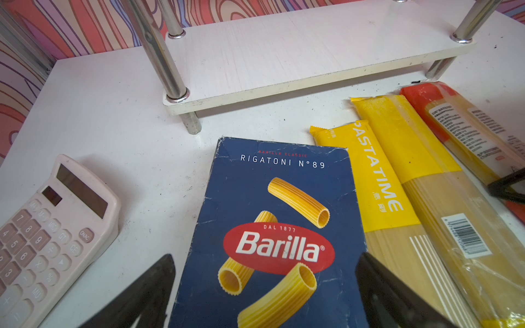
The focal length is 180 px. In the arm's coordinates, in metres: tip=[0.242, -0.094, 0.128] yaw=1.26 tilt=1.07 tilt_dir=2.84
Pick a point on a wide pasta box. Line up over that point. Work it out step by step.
Wide pasta box: pixel (277, 247)
Going straight down, the gripper lands at: (263, 276)
Gap right in the image ≈ 0.012 m
Gap up in the image ≈ 0.019 m
Image right, in the arm's axes = (cos(yaw), sin(yaw)) = (cos(1.26), sin(1.26)) = (0.306, 0.952)
Image up, in the arm's axes = (-sin(yaw), cos(yaw)) = (-0.952, 0.306)
Move = gap right × image right + gap up × image up = 0.012 × (0.306, 0.952) + 0.019 × (-0.952, 0.306) = (-0.014, 0.017) m
Goal = tip + move = (0.242, -0.094) + (-0.014, 0.017) = (0.228, -0.077) m
Distance to move = √((-0.014)² + 0.017²) = 0.022 m
Lined up to begin with (within 0.02 m)? 0.022 ≥ 0.02, so no
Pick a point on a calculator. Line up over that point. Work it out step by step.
Calculator: pixel (61, 230)
Going straight down, the gripper lands at: (263, 276)
Gap right in the image ≈ -0.220 m
Gap up in the image ≈ 0.045 m
Image right, in the arm's axes = (cos(yaw), sin(yaw)) = (cos(1.26), sin(1.26)) = (0.306, 0.952)
Image up, in the arm's axes = (-sin(yaw), cos(yaw)) = (-0.952, 0.306)
Move = gap right × image right + gap up × image up = -0.220 × (0.306, 0.952) + 0.045 × (-0.952, 0.306) = (-0.110, -0.196) m
Goal = tip + move = (0.242, -0.094) + (-0.110, -0.196) = (0.132, -0.290) m
Distance to move = √((-0.110)² + (-0.196)²) = 0.225 m
Lined up to begin with (within 0.02 m)? 0.225 ≥ 0.02, so no
